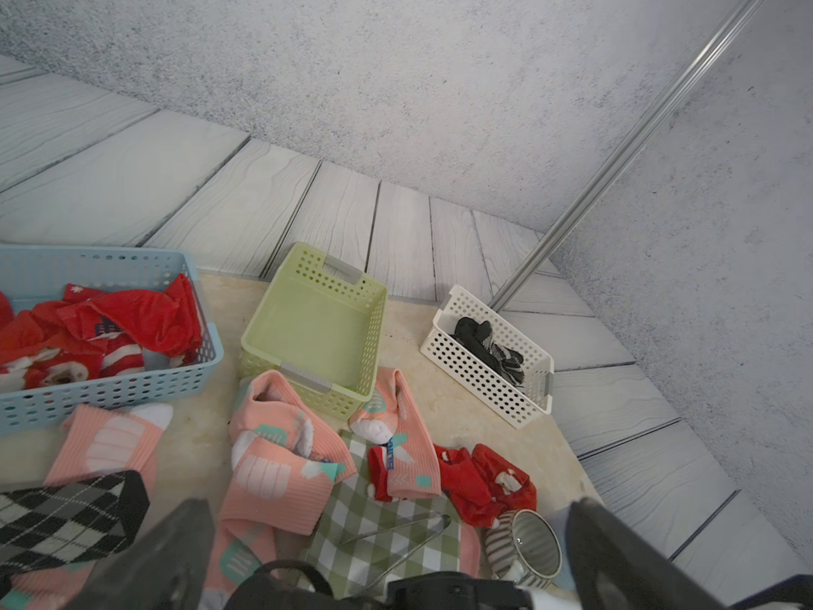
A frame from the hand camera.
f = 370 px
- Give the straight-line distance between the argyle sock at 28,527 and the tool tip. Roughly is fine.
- The fingertips are 43 centimetres from the argyle sock at 28,527.
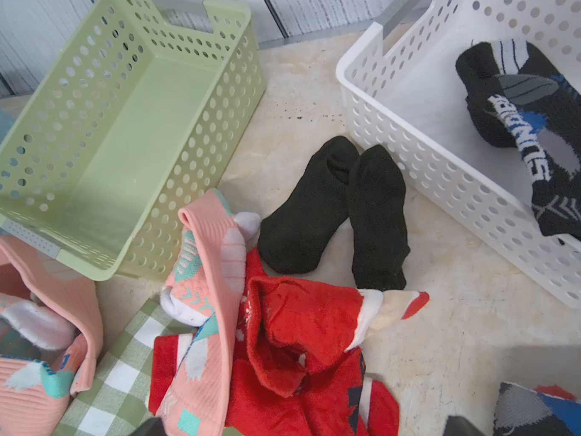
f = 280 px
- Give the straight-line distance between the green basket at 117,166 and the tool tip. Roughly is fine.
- The fingertips are 40 centimetres from the green basket at 117,166.
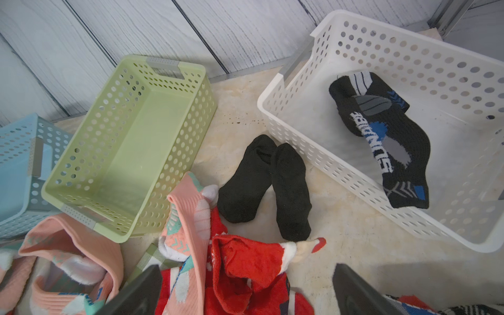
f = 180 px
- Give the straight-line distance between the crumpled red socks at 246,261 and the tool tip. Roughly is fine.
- The fingertips are 13 centimetres from the crumpled red socks at 246,261.
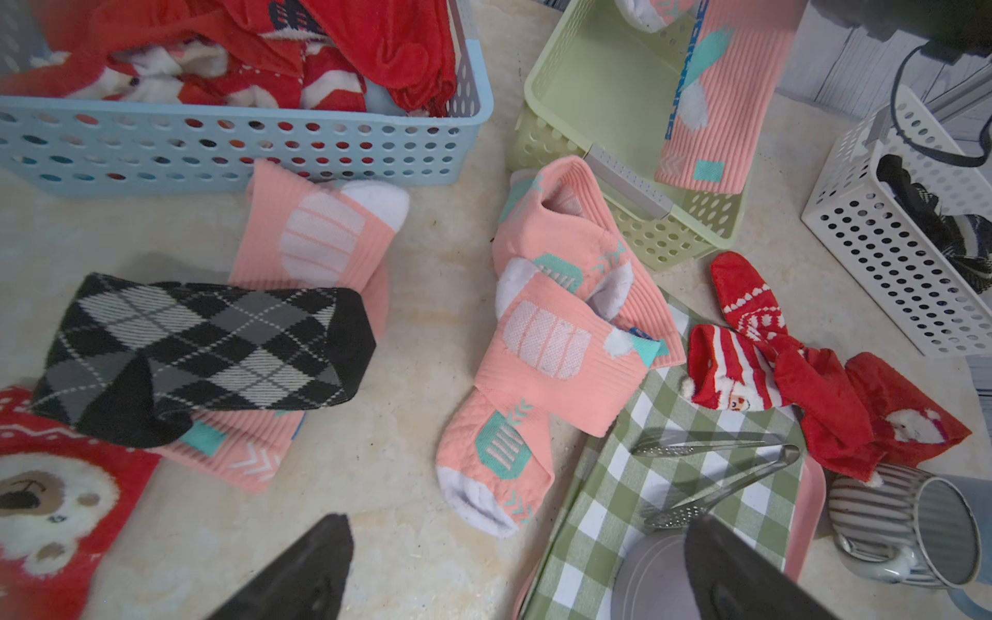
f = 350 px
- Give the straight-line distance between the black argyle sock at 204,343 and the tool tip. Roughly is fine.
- The fingertips are 21 centimetres from the black argyle sock at 204,343.
